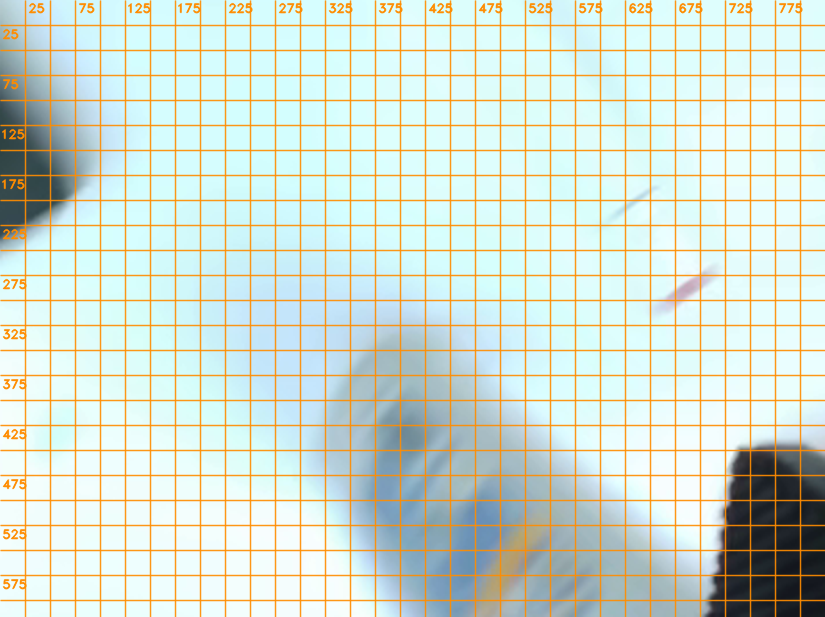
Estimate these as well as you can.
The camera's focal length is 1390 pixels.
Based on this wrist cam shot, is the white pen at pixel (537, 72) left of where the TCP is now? Nope.
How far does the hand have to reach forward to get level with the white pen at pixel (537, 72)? About 9.7 inches, forward only.
